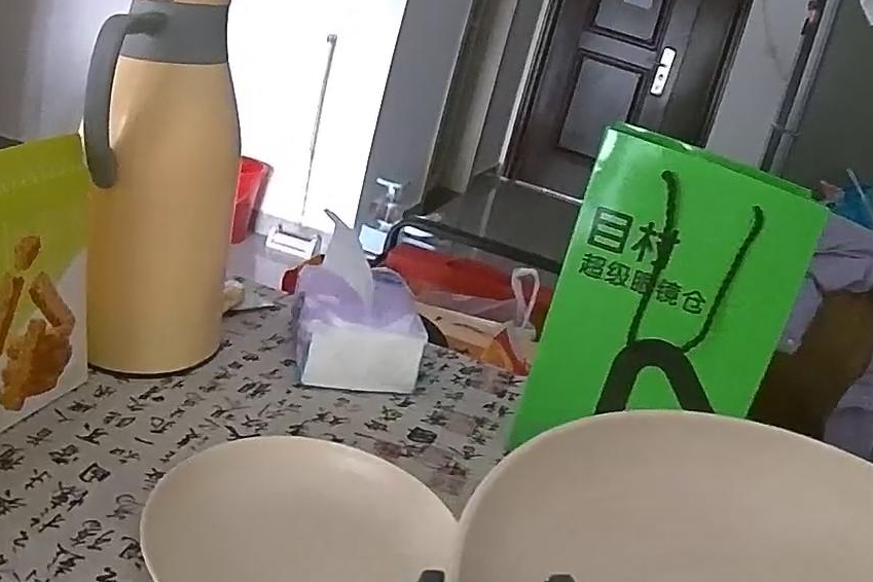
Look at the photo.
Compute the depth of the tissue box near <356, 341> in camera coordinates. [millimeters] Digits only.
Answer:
666
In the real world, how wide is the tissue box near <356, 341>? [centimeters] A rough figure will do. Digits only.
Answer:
12
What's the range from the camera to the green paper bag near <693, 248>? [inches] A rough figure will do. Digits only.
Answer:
22
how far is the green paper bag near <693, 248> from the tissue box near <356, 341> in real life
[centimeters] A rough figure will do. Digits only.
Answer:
30
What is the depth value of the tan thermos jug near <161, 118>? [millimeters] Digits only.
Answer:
522
